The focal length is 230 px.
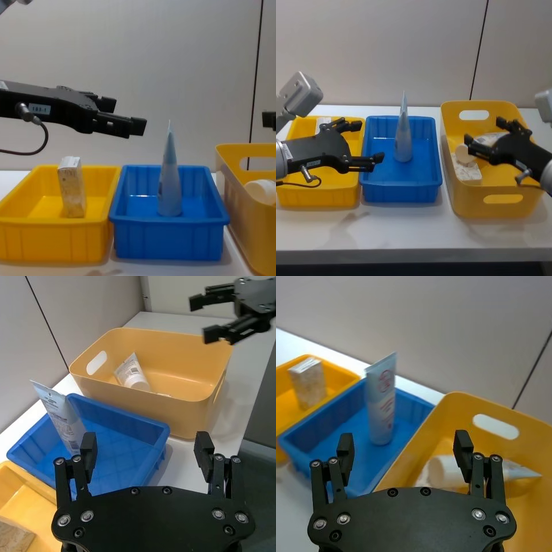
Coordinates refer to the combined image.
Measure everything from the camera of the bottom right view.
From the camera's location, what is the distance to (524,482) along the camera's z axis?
40.9 centimetres

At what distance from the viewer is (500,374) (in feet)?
1.683

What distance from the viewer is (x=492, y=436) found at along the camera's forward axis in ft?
1.461

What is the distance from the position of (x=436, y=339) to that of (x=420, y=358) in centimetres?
7.1

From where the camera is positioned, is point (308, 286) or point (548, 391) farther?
point (308, 286)

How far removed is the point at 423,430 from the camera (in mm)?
363

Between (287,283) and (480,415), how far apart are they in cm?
65.0

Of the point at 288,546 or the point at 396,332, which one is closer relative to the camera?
the point at 288,546

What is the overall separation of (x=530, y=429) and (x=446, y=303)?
0.959 ft

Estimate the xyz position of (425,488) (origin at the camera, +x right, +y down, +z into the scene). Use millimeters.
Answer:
(6, 38, 121)

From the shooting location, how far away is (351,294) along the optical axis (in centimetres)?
56.7

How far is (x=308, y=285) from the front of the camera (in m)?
0.610

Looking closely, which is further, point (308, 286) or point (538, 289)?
point (308, 286)

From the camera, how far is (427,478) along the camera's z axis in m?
0.373

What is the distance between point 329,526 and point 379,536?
24 millimetres

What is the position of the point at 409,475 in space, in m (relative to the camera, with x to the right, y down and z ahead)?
(-0.009, 0.098, 0.377)

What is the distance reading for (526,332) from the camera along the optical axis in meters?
0.439
